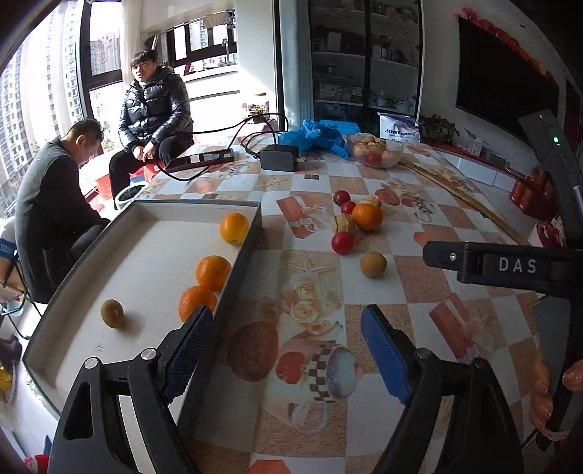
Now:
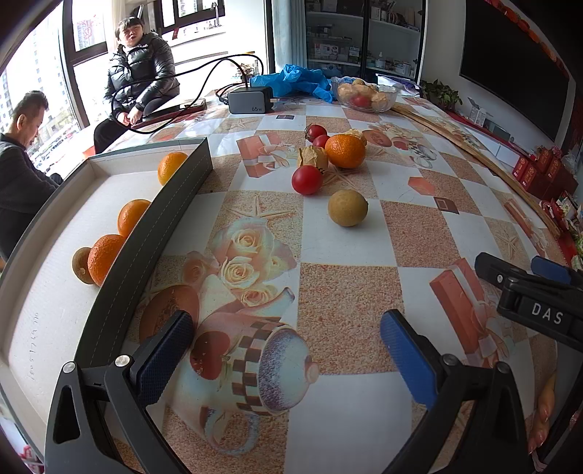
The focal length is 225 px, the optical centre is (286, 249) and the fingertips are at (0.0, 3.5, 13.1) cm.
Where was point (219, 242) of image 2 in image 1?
[284, 290]
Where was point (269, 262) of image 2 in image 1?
[323, 304]
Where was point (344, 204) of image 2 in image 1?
[371, 263]
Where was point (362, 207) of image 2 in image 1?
[383, 263]
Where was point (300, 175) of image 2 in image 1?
[337, 240]
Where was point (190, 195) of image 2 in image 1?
[250, 251]
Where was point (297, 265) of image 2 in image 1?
[342, 306]
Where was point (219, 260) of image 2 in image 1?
[288, 303]
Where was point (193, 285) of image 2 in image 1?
[270, 321]
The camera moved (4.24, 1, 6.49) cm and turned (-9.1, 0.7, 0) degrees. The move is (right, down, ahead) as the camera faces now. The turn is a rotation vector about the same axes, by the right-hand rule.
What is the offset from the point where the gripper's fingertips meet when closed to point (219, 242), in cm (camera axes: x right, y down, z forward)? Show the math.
Match in image 1: (284, 290)
Lens distortion: small
Corrected for the turn = (284, 290) rotated by (9.1, -0.7, 0) degrees = (281, 254)
Shift in x = 281 − 219 = 62 px
Pixels from centre = 281 − 286 = -5 px
Depth = (focal length × move right − pixels from centre × move ahead) ÷ shift = (225 × 4.24 − (-5) × 6.49) ÷ 62 = (954 − (-32.45)) ÷ 62 = 986.45 ÷ 62 = 15.9 cm
Right of the camera ≈ -4.9 cm
Down from the camera ≈ -0.5 cm
From the fingertips = (right, down, depth) − fingertips = (-4.9, -0.5, 15.9) − (0.0, 3.5, 13.1) = (-4.9, -4.0, 2.8) cm
If I closed now, would that point be between the fingertips? no
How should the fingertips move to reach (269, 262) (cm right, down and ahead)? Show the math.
Match in image 1: (323, 304)
Lens distortion: small
Corrected for the turn = (323, 304) rotated by (9.1, -0.7, 0) degrees = (319, 267)
Shift in x = 319 − 269 = 50 px
Pixels from centre = 319 − 286 = 33 px
Depth = (focal length × move right − pixels from centre × move ahead) ÷ shift = (225 × 4.24 − 33 × 6.49) ÷ 50 = (954 − 214.17) ÷ 50 = 739.83 ÷ 50 = 14.8 cm
Right of the camera = (x − centre x) × depth ÷ focal length = (269 − 286) × 14.8 ÷ 225 = -1.1 cm
Down from the camera = (y − centre y) × depth ÷ focal length = (262 − 249) × 14.8 ÷ 225 = 0.9 cm
From the fingertips = (right, down, depth) − fingertips = (-1.1, 0.9, 14.8) − (0.0, 3.5, 13.1) = (-1.1, -2.6, 1.7) cm
If I closed now, would that point be between the fingertips? no
